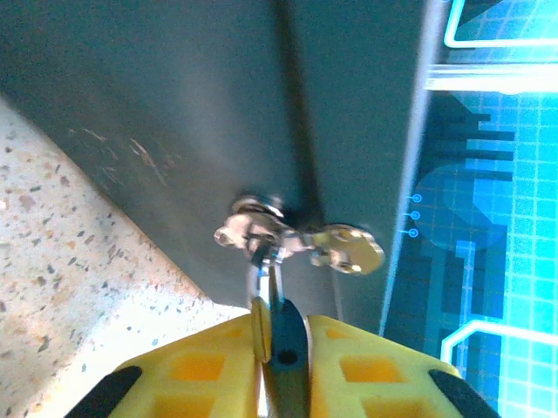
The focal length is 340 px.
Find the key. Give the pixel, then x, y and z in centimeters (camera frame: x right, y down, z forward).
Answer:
(350, 251), at (1.6, 1.0, 7.6)

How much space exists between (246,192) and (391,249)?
33 mm

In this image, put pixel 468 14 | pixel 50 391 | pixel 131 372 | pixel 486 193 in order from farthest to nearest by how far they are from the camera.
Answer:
pixel 486 193 → pixel 468 14 → pixel 50 391 → pixel 131 372

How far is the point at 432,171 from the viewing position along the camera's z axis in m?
0.70

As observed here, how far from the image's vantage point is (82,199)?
87mm

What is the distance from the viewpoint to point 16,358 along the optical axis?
75mm

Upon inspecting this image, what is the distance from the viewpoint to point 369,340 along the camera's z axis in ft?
0.24

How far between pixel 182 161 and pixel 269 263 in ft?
0.10

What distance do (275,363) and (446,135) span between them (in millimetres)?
759

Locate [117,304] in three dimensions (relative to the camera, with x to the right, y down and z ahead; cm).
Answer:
(-4.9, 2.9, 10.2)

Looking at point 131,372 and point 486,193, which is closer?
point 131,372

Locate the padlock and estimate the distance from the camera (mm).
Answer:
[284, 350], 71 mm

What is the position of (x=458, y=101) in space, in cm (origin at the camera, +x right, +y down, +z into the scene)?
(38.4, -23.0, 72.2)

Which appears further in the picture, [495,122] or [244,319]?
[495,122]

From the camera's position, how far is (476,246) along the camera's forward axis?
2.120ft

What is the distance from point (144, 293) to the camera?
114 millimetres

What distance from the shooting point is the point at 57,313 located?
0.08 meters

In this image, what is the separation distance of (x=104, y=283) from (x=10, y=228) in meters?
0.03

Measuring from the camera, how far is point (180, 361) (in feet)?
0.22
